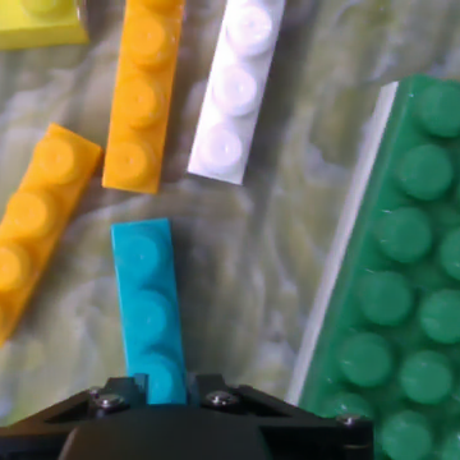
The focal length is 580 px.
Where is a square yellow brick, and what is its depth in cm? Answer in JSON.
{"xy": [10, 24], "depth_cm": 29.7}
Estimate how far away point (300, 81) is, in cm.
33.7
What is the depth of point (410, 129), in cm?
28.5
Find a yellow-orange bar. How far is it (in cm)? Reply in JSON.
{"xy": [152, 24], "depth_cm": 29.8}
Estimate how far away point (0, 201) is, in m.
0.34
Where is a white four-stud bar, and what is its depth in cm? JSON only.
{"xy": [252, 21], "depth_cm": 30.0}
